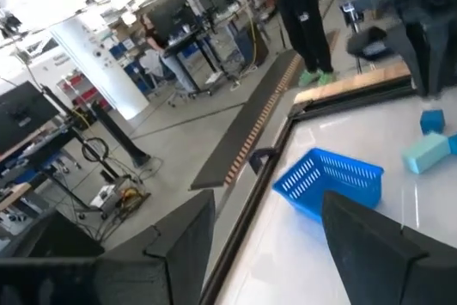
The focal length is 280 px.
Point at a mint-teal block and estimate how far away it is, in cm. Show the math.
Location: (427, 151)
Edges: (419, 141), (434, 163)
Size in pixels = sqrt((434 - 419)^2 + (163 - 141)^2) = 27 px
True size ≈ 4.1 cm
Depth = focal length * true size / size in pixels = 280 * 4.1 / 27 = 42.5 cm
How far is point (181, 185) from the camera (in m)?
2.716
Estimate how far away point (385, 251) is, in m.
0.066
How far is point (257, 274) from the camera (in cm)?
44.0
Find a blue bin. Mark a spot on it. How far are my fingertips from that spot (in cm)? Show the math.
Where the fingertips would meet: at (269, 201), depth ≈ 11.0 cm
Blue bin: at (325, 171), depth ≈ 51.6 cm
Ahead = object depth - fingertip depth = 51.6 - 11.0 = 40.6 cm
Right of the fingertips ≈ 14.2 cm
Down from the fingertips ≈ 1.5 cm
Straight-line distance = sqrt(ahead^2 + right^2 + down^2) = sqrt(40.6^2 + 14.2^2 + 1.5^2) = 43.0 cm
